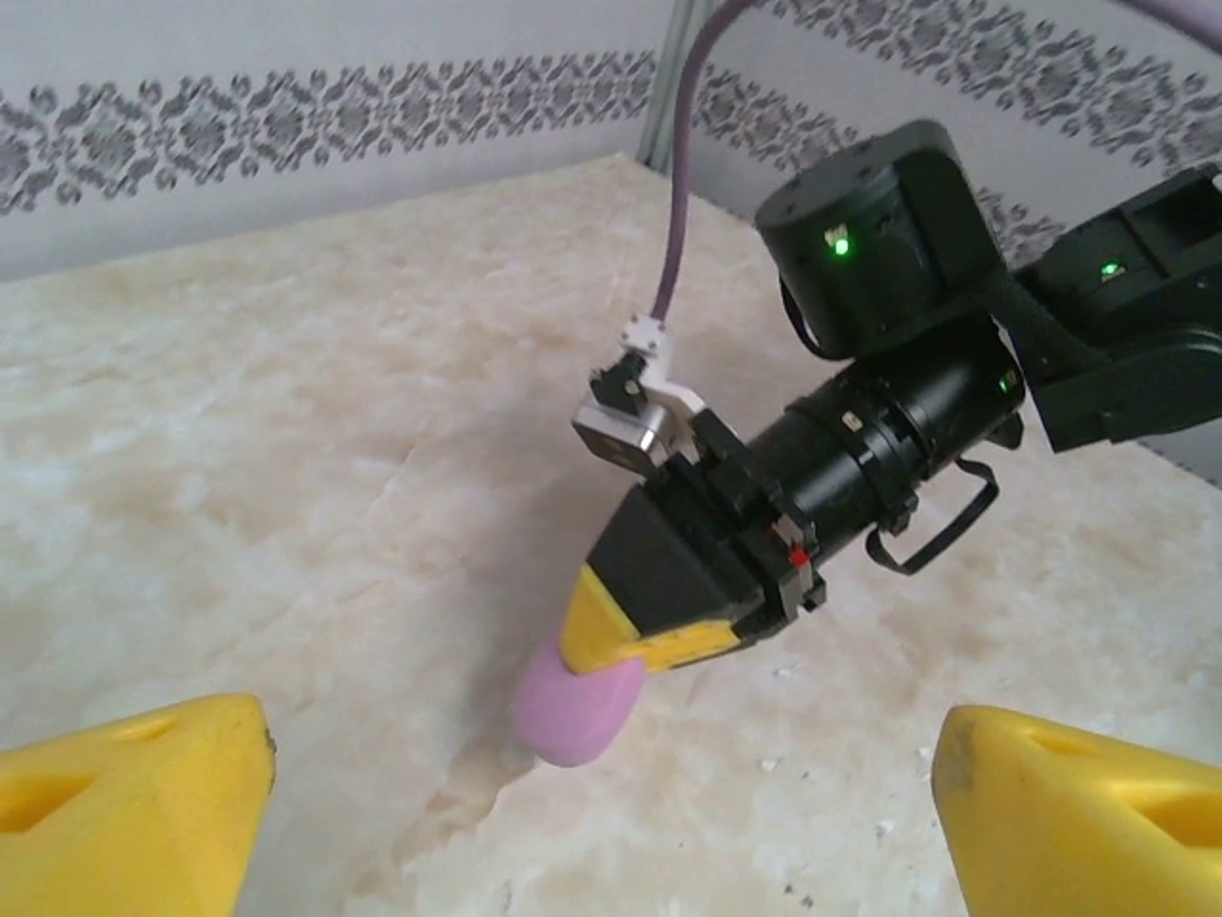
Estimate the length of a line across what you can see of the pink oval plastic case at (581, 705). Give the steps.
Actual size: about 4.2 cm
Edge pixels: (523, 676), (621, 725)
Apparent size = sqrt((621 - 523)^2 + (725 - 676)^2) = 110 px
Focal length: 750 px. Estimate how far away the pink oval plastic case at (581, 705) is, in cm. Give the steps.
Distance = focal length * actual size / apparent size = 750 * 4.2 / 110 = 28.6 cm
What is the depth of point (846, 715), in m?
0.360
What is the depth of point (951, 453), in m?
0.287
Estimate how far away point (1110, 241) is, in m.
0.262
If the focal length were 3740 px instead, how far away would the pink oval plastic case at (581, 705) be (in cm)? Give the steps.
Distance = focal length * actual size / apparent size = 3740 * 4.2 / 110 = 142.8 cm
